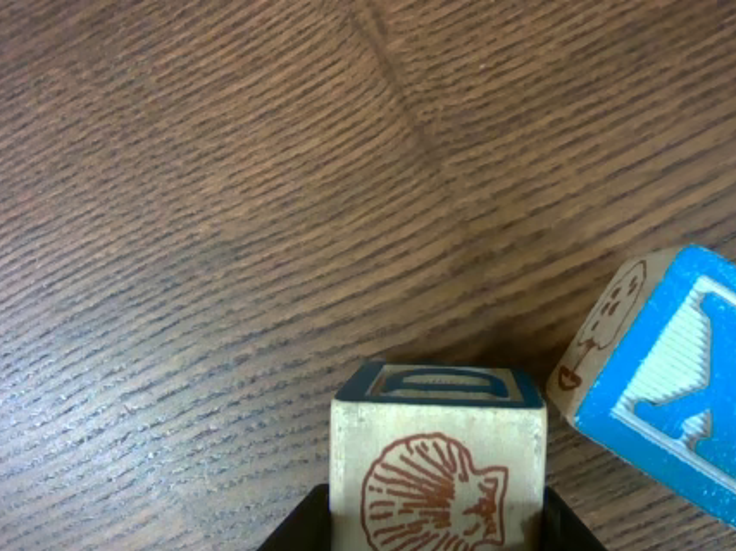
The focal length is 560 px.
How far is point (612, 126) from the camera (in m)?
0.104
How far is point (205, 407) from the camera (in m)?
0.111
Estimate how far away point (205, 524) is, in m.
0.112
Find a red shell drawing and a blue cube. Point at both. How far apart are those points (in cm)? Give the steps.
Red shell drawing: pixel (431, 498), depth ≈ 7.6 cm
Blue cube: pixel (707, 379), depth ≈ 7.4 cm
Difference across the image ≈ 4.0 cm
Depth difference = 7.6 − 7.4 = 0.2 cm
Total distance = √(difference across the image² + depth difference²) = √(4.0² + 0.2²) = 4.0 cm
